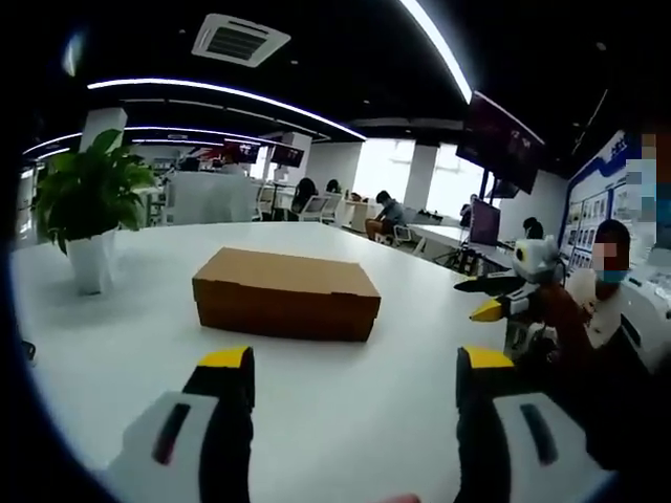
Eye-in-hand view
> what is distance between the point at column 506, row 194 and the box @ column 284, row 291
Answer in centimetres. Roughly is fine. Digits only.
182
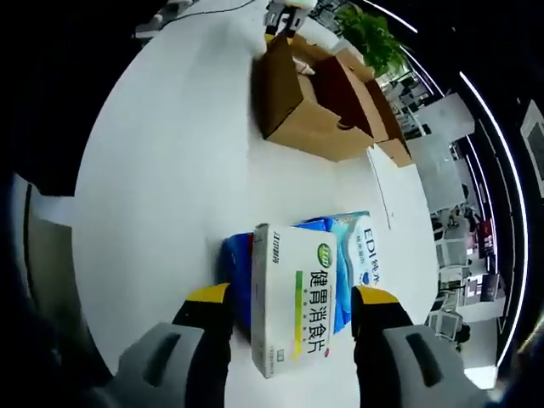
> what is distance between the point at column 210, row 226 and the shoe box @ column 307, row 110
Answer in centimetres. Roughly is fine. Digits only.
17
